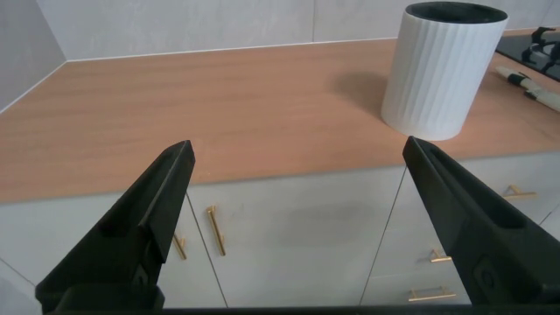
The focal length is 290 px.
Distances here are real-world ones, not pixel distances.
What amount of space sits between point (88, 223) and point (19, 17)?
617mm

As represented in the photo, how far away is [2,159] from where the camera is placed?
502 mm

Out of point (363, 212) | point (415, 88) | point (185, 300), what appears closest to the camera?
point (415, 88)

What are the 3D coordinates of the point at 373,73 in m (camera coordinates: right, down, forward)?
(0.234, -0.219, 0.707)

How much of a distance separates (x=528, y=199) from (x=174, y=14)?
987mm

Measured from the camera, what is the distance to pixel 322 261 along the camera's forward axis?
26.88 inches

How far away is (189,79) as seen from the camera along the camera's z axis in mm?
719

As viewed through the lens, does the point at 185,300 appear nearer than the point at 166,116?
No

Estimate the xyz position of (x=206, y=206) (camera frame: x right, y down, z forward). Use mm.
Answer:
(-122, 77, 476)

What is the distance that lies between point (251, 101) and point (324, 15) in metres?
0.433

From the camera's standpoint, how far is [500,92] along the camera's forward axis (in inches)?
24.21

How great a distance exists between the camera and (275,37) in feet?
2.870

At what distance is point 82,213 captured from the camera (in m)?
0.451

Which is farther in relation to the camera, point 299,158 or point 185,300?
point 185,300

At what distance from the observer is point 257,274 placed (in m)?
0.688

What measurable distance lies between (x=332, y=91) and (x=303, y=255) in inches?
14.93

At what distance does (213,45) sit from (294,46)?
24.7 cm

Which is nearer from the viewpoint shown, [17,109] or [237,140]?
[237,140]

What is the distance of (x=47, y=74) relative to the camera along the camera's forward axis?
2.551ft

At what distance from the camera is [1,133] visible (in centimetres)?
56.6

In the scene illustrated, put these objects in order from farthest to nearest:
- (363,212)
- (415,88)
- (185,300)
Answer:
(185,300) > (363,212) > (415,88)

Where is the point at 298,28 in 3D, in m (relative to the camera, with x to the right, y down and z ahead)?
(0.060, -0.404, 0.866)

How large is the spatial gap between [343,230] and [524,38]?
0.833 m
